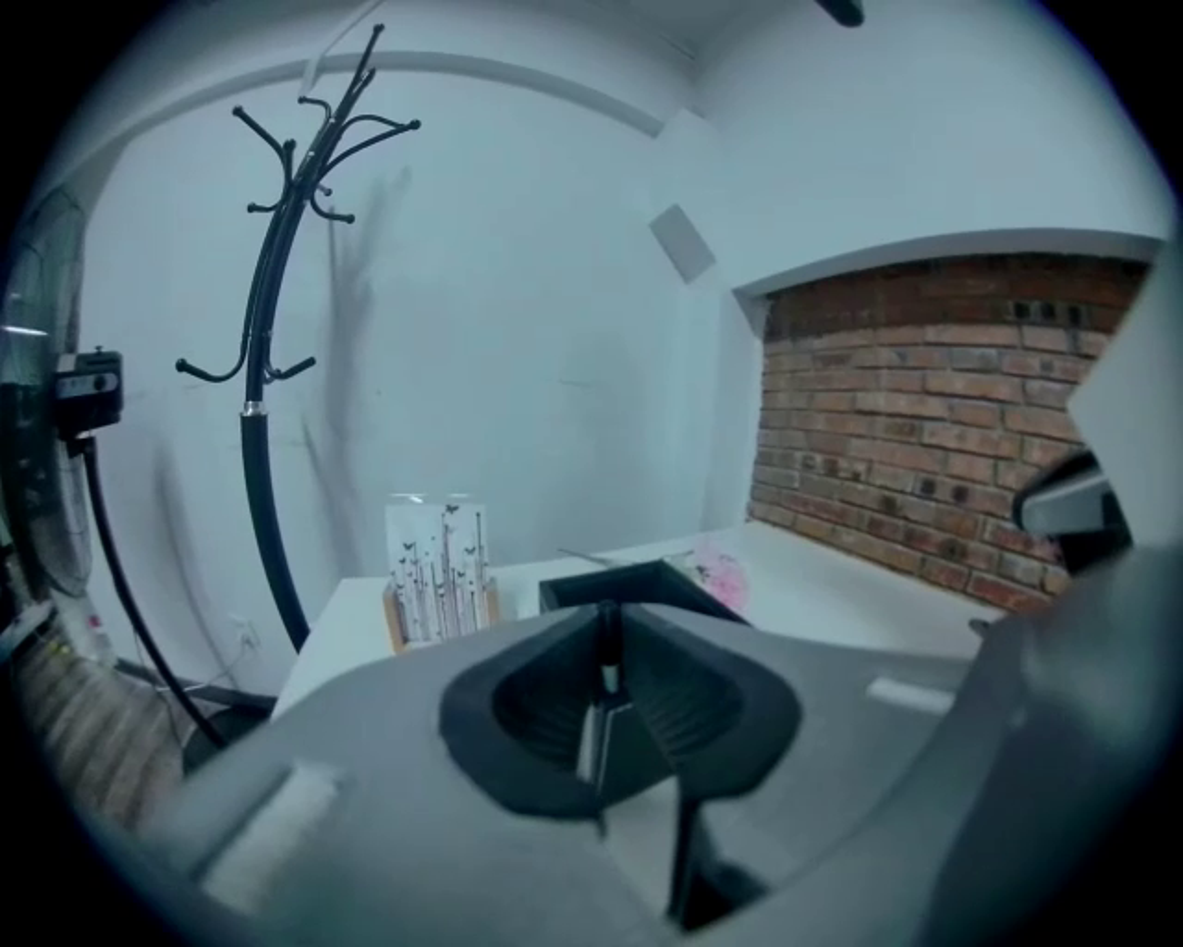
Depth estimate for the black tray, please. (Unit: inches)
7.1
